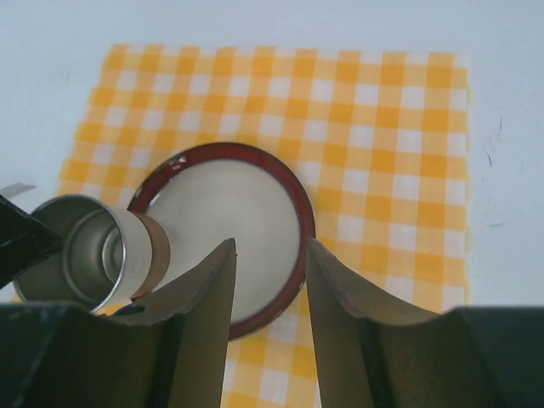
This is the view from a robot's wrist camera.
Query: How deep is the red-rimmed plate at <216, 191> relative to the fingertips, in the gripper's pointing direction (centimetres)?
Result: 15.9
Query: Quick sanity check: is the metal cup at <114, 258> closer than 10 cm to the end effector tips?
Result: Nope.
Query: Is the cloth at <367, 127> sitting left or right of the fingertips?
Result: right
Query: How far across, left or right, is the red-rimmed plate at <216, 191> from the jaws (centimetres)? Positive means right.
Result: -6.0
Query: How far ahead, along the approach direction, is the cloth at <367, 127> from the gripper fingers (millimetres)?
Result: 214
